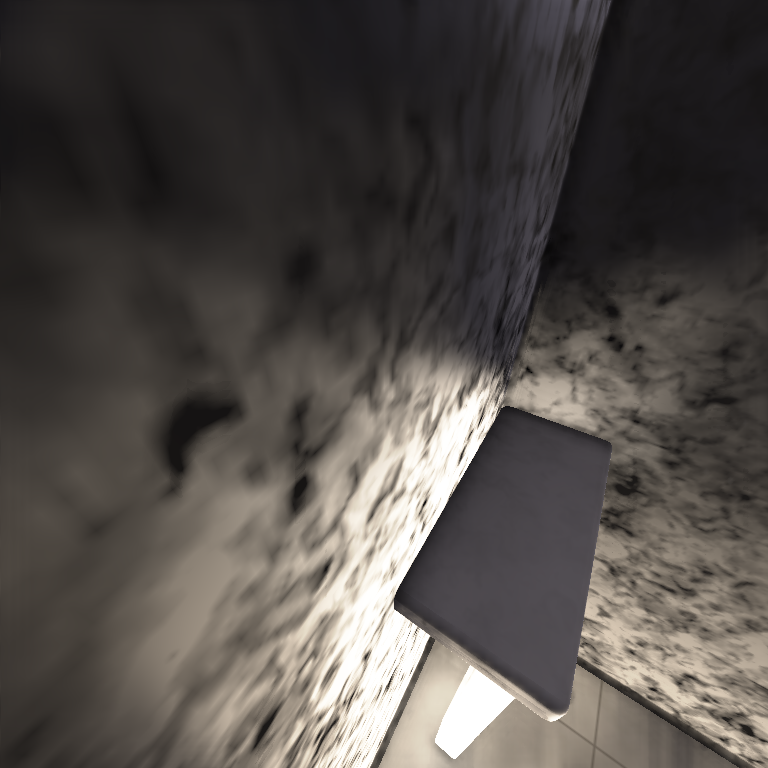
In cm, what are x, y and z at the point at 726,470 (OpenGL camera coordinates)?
(46.5, -11.7, -45.9)

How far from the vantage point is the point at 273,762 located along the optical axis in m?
0.22

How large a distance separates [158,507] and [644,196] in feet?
1.63

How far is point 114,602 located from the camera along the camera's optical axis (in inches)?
3.38

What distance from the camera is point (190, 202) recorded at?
7.0 cm

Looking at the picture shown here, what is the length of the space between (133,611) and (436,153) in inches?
7.48

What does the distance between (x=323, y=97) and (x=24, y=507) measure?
0.11m

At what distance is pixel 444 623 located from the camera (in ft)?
1.12

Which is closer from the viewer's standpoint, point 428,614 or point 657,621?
point 428,614

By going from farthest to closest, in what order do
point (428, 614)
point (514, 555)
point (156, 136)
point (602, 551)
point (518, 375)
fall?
point (602, 551) > point (518, 375) > point (514, 555) > point (428, 614) > point (156, 136)

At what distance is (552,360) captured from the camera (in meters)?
0.52

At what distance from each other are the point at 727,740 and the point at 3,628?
128.2 centimetres

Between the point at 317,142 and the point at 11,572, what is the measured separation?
11.8 centimetres

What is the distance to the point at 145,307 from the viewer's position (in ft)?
0.23

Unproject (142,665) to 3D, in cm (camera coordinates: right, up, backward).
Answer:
(-7.2, -8.4, -10.0)

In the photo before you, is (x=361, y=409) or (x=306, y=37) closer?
(x=306, y=37)

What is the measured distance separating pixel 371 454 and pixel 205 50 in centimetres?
16.5

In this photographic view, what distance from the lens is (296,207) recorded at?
0.09 metres

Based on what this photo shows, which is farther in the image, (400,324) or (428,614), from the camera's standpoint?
(428,614)

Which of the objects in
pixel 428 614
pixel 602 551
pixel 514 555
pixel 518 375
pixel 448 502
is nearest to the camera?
pixel 428 614

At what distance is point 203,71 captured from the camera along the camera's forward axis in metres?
0.06

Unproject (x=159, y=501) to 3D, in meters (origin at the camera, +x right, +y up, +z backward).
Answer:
(-0.058, -0.030, -0.087)

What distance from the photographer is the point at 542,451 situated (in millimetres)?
516
